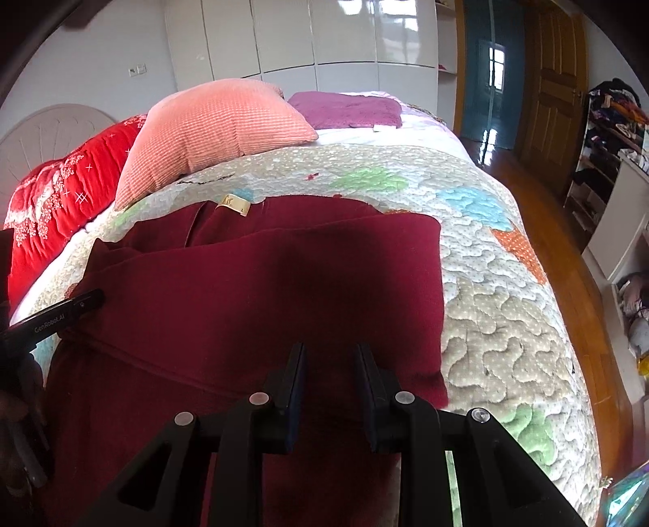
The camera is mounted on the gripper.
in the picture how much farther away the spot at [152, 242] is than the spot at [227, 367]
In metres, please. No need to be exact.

0.12 metres

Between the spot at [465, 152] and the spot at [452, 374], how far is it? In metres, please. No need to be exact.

0.53 metres

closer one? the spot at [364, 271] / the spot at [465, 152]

The spot at [364, 271]

